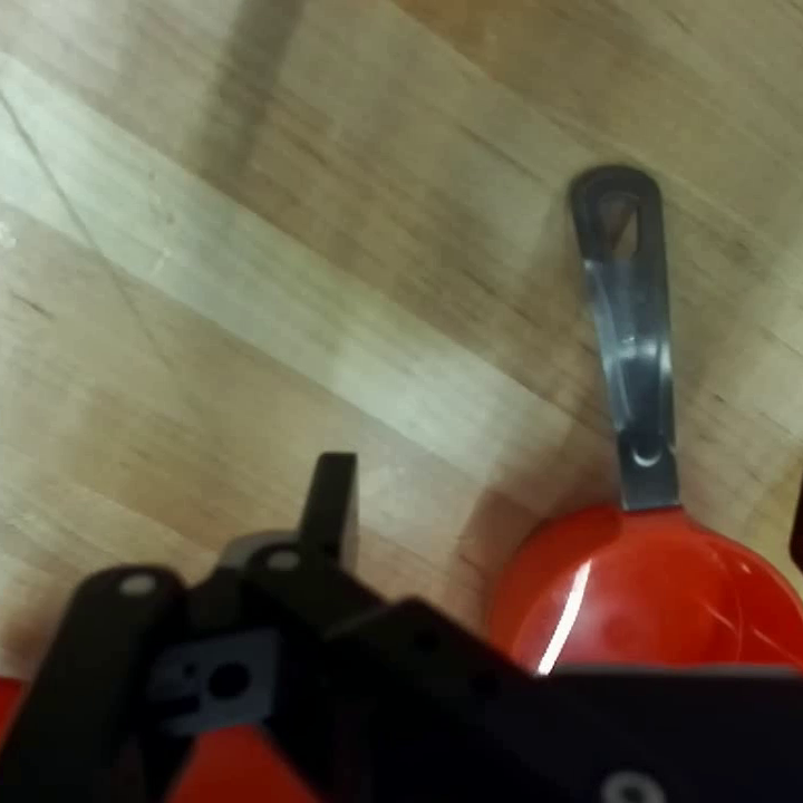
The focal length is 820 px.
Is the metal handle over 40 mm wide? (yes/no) No.
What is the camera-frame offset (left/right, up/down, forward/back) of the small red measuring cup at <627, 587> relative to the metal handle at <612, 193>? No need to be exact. Right 10 mm, down 94 mm, forward 30 mm.
